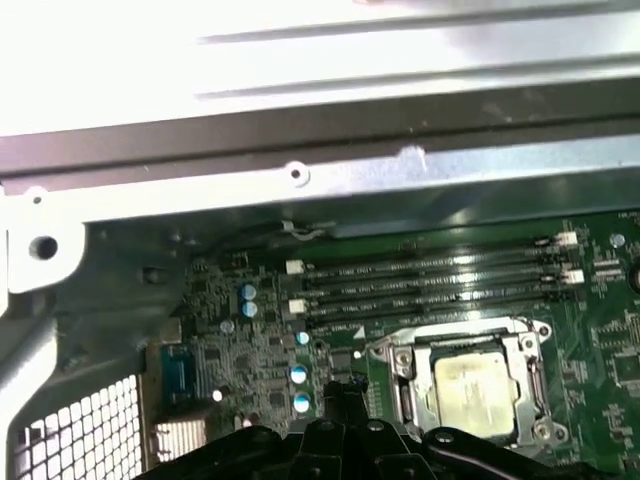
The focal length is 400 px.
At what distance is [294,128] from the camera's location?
0.08 metres

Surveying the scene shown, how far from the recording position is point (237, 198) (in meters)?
0.08

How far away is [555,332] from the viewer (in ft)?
0.73

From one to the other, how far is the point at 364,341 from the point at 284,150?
164mm

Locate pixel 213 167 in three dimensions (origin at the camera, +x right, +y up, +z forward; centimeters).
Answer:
(-2.1, 1.5, 7.7)

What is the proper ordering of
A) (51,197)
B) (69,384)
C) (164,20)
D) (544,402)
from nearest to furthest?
(51,197)
(69,384)
(544,402)
(164,20)

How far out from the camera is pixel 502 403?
0.21m

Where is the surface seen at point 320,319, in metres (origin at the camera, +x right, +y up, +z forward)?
(0.001, -0.041, 0.221)

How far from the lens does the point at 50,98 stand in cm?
24.9

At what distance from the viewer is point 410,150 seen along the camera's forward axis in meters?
0.08

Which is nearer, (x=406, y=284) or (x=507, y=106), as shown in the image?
(x=507, y=106)

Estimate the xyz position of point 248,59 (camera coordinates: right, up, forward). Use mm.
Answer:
(-46, 121, 256)

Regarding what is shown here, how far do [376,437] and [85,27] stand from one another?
295mm

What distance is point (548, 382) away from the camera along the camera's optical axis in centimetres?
22.1

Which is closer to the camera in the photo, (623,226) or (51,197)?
(51,197)

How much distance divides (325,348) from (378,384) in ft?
0.12

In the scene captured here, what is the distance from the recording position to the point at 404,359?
21.6cm

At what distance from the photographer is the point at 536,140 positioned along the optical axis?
79mm

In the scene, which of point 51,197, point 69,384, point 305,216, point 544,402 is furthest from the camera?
point 544,402

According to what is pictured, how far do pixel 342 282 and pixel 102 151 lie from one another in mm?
162

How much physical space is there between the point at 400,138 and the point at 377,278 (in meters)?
0.15

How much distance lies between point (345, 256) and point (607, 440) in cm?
17.8
